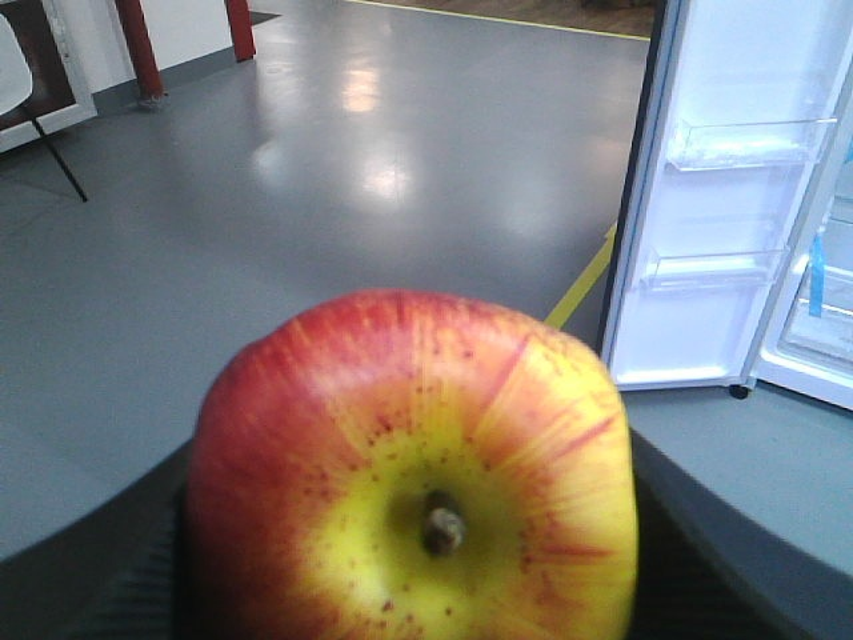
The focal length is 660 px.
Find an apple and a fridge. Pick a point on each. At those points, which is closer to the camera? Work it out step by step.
Apple: pixel (409, 459), depth ~ 8.7 cm
Fridge: pixel (729, 283), depth ~ 144.0 cm
Depths: 8.7 < 144.0
Closer to the camera: apple
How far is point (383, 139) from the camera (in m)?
3.09
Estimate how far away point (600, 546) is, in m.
0.09
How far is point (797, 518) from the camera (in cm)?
140.4
